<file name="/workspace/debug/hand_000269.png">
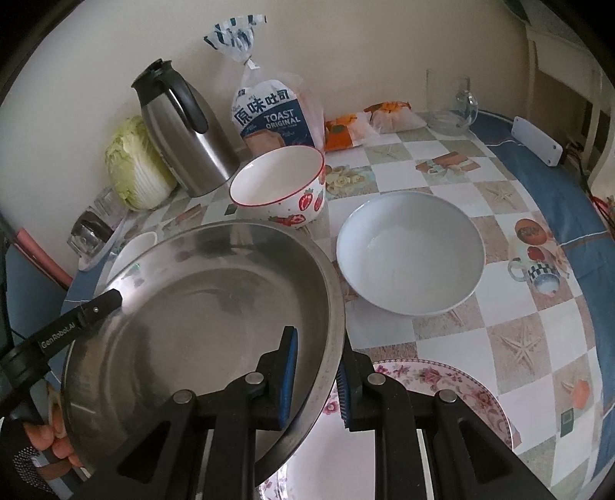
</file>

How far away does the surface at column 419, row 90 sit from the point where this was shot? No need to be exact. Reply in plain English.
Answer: It's roughly 35cm from the lens.
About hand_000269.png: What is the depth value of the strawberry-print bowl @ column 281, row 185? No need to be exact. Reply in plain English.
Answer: The depth is 30cm.
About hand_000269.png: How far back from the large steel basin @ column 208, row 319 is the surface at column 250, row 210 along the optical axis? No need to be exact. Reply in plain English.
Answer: by 5cm
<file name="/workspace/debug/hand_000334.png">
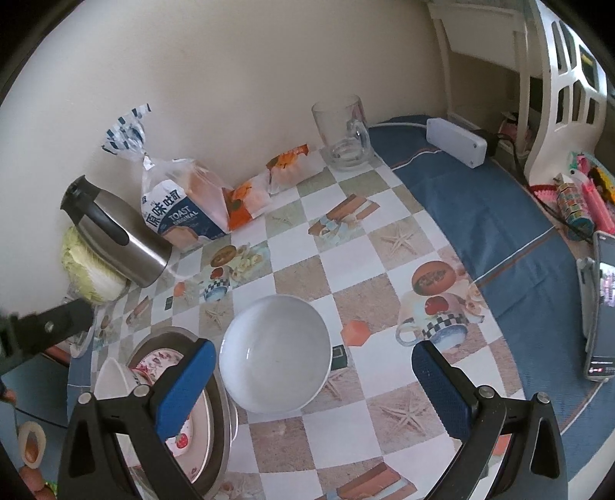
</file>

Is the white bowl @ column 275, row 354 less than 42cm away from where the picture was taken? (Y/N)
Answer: Y.
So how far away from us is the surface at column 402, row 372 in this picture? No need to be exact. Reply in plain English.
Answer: It's roughly 20cm from the lens.
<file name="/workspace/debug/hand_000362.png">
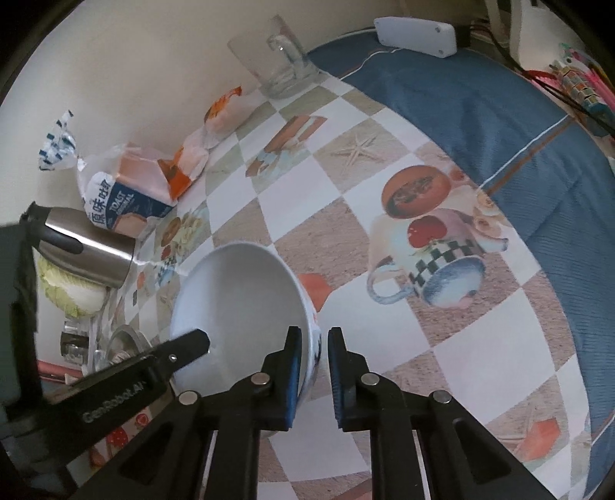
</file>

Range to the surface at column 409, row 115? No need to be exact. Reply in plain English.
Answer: Maybe 16cm.
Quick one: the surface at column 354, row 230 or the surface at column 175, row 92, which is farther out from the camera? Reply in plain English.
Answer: It's the surface at column 175, row 92.
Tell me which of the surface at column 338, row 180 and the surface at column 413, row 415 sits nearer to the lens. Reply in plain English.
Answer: The surface at column 413, row 415 is in front.
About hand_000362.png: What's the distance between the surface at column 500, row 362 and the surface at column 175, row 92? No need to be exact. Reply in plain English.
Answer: They're about 52cm apart.
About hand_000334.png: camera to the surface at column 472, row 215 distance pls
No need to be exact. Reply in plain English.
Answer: It's about 25cm away.
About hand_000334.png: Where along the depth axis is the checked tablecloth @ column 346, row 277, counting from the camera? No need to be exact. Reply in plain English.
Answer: Its depth is about 27cm.
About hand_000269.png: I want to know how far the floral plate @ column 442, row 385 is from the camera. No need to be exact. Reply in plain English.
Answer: Estimated at 13cm.
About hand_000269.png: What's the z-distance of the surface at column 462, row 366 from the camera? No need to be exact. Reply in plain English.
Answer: About 15cm from the camera.
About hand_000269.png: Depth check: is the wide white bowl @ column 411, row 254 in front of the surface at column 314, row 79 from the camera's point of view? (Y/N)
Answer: Y.
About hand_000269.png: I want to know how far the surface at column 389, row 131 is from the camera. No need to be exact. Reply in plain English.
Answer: That's 34cm.
